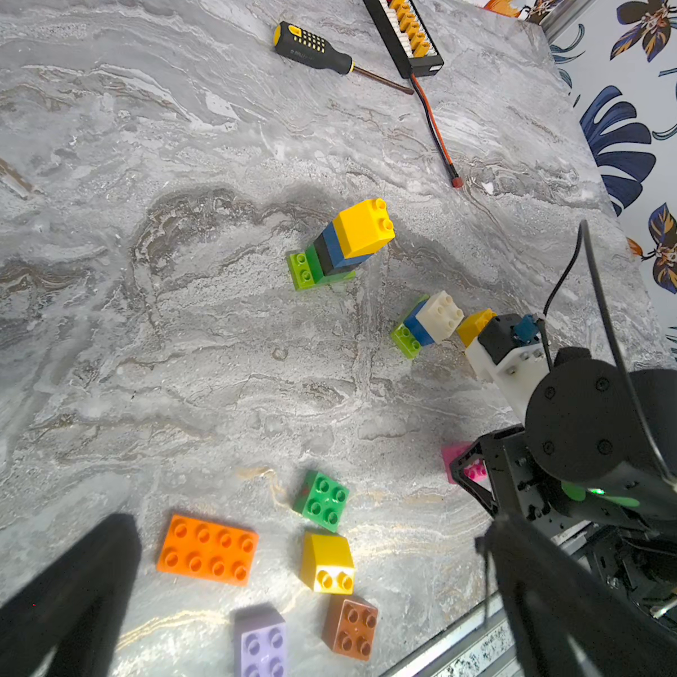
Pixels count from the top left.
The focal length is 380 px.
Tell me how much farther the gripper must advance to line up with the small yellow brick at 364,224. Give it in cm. Approx. 22.4 cm
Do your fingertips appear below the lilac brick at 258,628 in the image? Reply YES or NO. NO
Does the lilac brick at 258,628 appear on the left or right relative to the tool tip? Left
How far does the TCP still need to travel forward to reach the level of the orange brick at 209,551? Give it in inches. Approx. 4.0 in
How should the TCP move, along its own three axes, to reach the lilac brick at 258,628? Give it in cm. Left by 3.9 cm / down by 20.0 cm / forward by 7.7 cm
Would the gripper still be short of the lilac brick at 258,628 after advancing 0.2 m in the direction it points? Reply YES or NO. NO
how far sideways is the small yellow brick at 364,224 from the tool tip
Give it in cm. Right by 3.6 cm
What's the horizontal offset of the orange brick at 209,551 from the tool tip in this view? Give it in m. Left by 0.073 m
